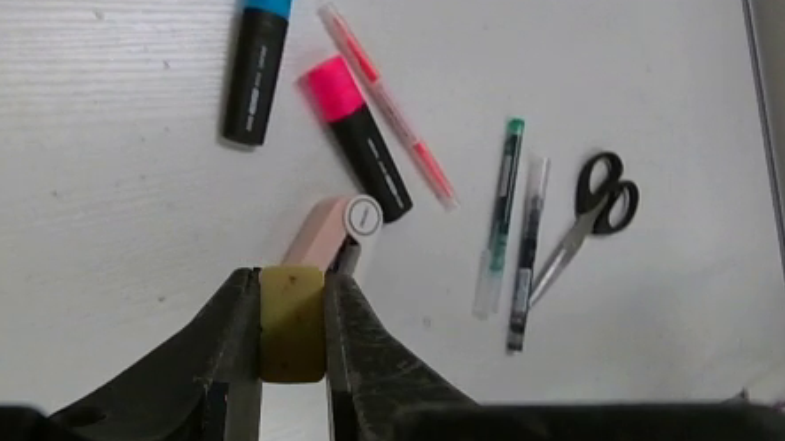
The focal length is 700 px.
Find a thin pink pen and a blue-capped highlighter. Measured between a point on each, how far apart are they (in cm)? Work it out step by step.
Thin pink pen: at (341, 32), depth ≈ 42.1 cm
Blue-capped highlighter: at (261, 36), depth ≈ 37.9 cm
Difference in the image plane ≈ 4.6 cm
Depth difference = 42.1 − 37.9 = 4.2 cm
Straight-line distance = √(difference in the image plane² + depth difference²) = √(4.6² + 4.2²) = 6.2 cm
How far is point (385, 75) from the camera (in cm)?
44.1
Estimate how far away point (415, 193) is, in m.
0.45
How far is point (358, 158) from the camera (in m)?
0.41
